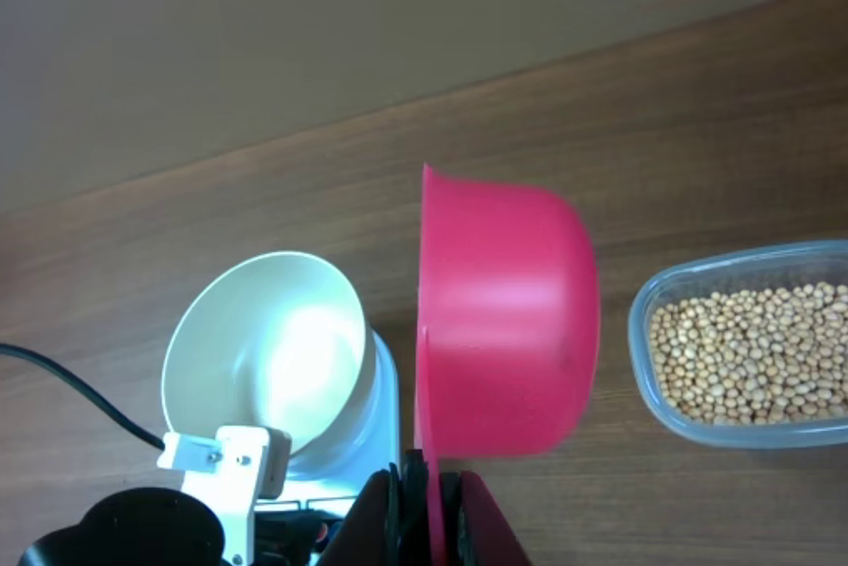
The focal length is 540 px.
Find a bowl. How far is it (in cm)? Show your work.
Pixel: (838, 261)
Edge pixels: (779, 245), (804, 445)
Size in the image = sqrt((804 - 779)^2 + (445 - 245)^2) = 202 px
True size: about 12.3 cm
Distance = focal length * true size / size in the image = 540 * 12.3 / 202 = 32.9 cm
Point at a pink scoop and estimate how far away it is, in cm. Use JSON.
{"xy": [508, 291], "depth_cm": 11.6}
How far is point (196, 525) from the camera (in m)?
0.238
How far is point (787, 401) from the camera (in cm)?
31.7
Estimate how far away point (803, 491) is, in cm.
34.4
